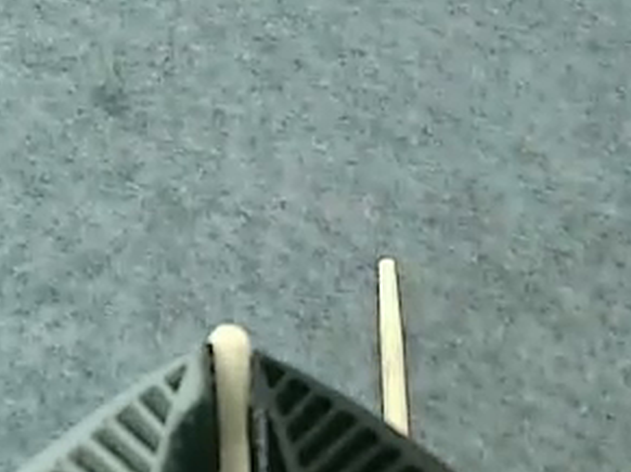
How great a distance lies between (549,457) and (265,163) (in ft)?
0.36

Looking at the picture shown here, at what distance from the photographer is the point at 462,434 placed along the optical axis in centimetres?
24.0

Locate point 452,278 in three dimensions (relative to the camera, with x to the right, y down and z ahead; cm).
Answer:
(3.8, 1.2, 26.8)

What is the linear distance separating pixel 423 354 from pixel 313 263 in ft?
0.12

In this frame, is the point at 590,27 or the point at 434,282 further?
the point at 590,27

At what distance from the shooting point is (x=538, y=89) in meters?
0.33

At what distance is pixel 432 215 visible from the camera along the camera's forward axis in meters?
0.28

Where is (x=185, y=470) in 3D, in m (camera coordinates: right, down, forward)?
(-0.014, 0.026, 0.108)

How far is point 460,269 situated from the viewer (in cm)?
27.1

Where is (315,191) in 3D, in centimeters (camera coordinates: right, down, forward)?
(0.0, -1.2, 27.2)

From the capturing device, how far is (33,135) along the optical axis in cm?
25.5

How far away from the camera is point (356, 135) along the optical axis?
0.29m

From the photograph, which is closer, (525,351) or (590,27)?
(525,351)

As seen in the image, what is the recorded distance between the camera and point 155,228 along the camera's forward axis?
248mm

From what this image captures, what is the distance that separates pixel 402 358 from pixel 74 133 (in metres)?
0.10

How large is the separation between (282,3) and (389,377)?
0.442 ft

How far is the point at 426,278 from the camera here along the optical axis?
266 millimetres

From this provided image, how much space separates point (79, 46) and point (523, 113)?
0.463 feet

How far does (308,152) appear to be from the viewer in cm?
28.1

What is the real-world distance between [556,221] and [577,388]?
0.06m
